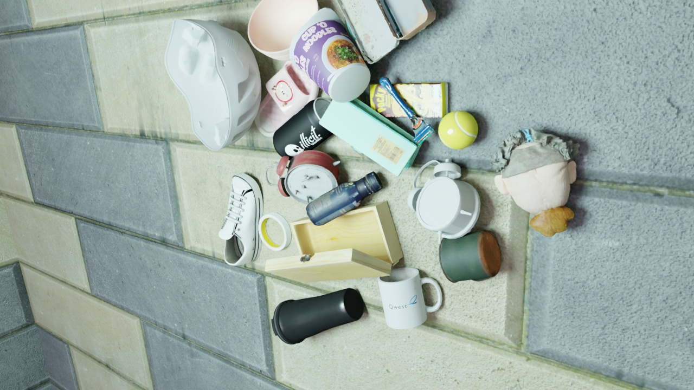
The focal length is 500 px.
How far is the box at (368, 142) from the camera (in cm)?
92.1
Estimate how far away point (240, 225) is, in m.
1.188
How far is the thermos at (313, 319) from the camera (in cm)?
114.9
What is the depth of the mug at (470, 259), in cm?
88.6
